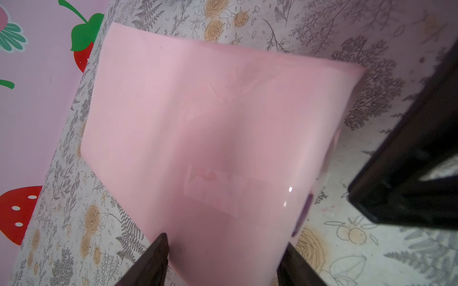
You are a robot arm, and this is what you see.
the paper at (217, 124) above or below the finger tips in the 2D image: above
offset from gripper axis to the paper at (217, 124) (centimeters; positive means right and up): [-0.2, 6.0]
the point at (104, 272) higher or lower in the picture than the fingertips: lower
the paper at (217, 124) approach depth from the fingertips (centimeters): 2.5
